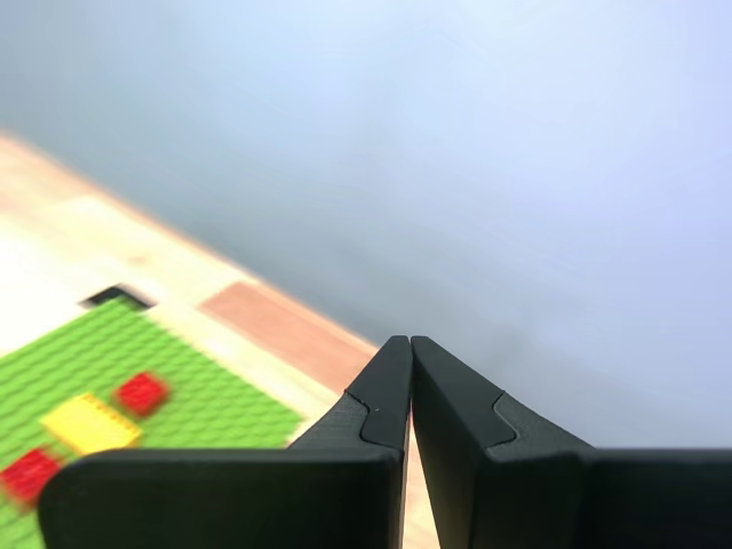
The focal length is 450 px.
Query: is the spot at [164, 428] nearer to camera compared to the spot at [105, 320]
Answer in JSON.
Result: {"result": true}
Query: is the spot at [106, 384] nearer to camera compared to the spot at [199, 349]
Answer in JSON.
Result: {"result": true}
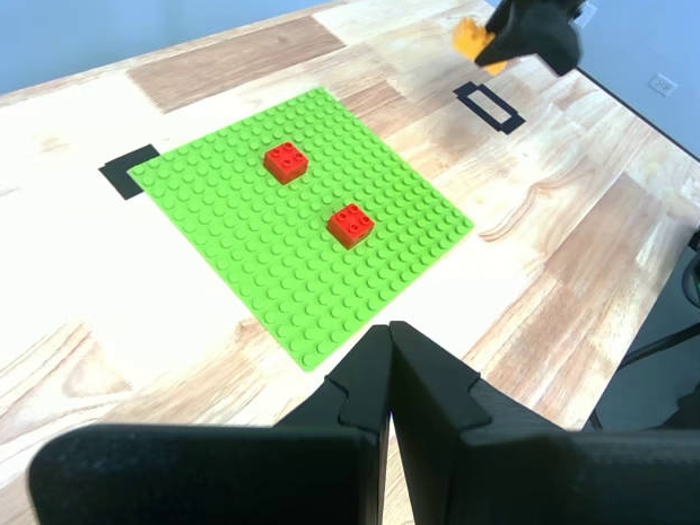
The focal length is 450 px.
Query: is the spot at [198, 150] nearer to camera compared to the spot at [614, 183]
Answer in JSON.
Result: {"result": true}
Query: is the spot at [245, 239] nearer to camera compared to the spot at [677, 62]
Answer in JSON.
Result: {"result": true}
